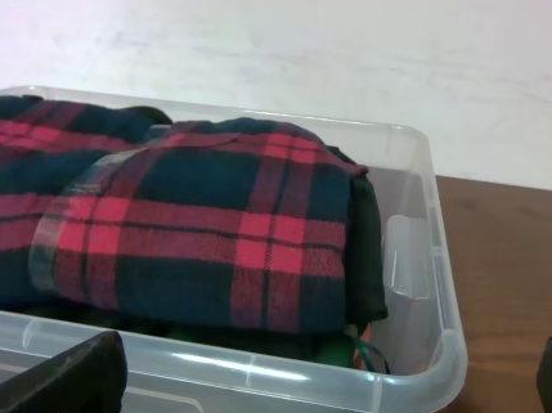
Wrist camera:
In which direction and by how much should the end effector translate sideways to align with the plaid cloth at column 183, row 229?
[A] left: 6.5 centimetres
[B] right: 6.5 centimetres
[A]
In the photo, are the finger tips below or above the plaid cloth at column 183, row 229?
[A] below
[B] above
[A]
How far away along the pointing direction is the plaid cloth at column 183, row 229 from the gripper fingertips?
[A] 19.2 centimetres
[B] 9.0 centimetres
[B]
